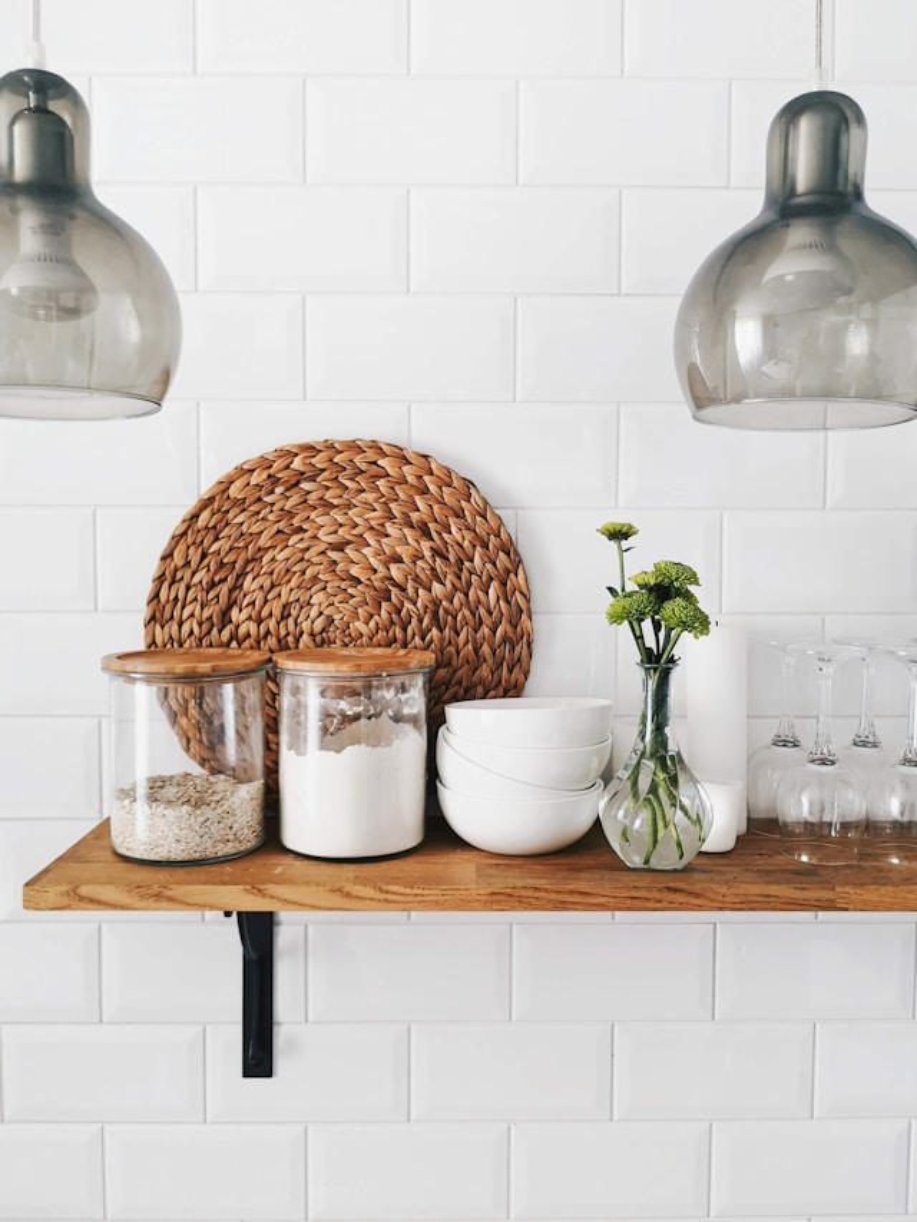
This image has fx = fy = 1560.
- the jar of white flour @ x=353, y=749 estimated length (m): 0.18
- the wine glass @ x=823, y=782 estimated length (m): 0.20
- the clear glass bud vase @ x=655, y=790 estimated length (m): 0.17
